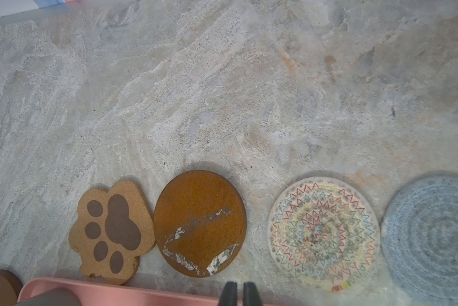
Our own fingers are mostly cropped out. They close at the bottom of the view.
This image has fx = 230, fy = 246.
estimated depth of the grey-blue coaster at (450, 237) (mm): 207
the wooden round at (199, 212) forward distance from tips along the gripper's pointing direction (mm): 146
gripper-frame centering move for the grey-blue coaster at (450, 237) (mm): 190 right, 60 down
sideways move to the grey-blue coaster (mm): 190 right
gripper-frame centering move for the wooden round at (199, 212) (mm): 51 left, 72 down
